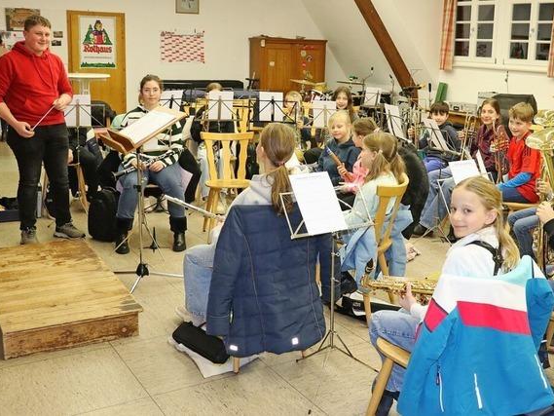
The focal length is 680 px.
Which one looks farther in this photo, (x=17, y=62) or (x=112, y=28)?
(x=112, y=28)

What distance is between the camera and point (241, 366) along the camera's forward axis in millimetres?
3334

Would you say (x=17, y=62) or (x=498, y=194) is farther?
(x=17, y=62)

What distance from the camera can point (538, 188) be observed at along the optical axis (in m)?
3.75

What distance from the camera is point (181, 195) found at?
5.13 m

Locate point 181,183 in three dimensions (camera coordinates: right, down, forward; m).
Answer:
(-0.73, -0.19, 5.21)

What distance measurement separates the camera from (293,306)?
3.09 m

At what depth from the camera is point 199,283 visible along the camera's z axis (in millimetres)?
3442

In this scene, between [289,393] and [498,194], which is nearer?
[498,194]

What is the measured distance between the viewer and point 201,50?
1255 cm

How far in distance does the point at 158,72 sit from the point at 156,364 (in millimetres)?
9636

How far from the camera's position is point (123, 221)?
5.13 meters

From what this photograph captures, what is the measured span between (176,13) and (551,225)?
34.2 ft

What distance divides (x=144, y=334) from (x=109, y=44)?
916cm

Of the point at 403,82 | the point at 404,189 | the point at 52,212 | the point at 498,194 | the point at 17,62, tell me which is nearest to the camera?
the point at 498,194

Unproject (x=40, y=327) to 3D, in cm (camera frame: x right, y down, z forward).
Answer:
(-116, 59, 337)

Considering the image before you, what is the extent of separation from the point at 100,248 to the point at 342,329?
85.7 inches

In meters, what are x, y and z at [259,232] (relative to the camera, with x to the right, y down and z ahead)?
(-0.08, 0.11, 2.99)

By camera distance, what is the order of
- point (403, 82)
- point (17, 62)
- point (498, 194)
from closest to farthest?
point (498, 194)
point (17, 62)
point (403, 82)

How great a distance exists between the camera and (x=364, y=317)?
3.94m

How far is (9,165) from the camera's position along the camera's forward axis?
842 centimetres

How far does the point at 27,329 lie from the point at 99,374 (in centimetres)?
44

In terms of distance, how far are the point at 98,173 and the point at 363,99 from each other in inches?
220
